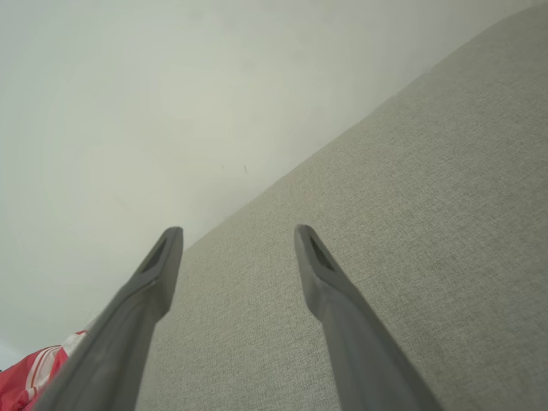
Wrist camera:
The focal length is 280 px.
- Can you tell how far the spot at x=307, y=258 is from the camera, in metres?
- It's 0.093 m away.
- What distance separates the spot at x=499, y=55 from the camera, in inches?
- 12.8 in from the camera.
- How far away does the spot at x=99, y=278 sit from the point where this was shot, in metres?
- About 0.740 m.
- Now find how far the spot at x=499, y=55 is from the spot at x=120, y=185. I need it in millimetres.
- My estimate is 664 mm.
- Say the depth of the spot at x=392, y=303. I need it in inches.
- 7.7 in or so.
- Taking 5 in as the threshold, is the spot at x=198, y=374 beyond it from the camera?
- Yep.
